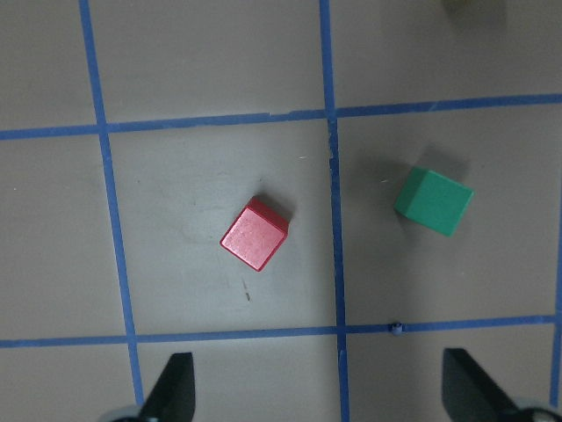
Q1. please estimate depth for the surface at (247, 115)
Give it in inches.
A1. Somewhere near 16.5 in.

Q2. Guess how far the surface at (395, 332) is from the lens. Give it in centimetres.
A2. It's roughly 45.5 cm from the lens.

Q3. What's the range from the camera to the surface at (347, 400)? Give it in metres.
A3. 0.478 m from the camera.

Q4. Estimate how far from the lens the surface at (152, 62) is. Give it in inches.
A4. Roughly 16.2 in from the viewpoint.

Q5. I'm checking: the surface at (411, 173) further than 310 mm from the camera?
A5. Yep

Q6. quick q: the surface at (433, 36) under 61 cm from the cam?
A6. Yep

